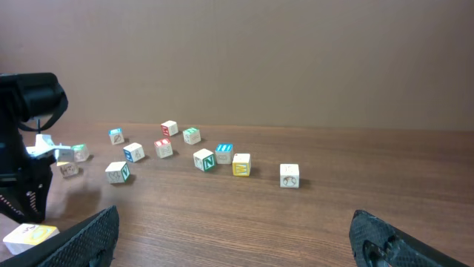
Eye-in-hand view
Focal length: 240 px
Figure out the distance from the fingertips to the pale cube at x=289, y=169. Reply in plain English.
Answer: Around 0.317 metres to the pale cube at x=289, y=169.
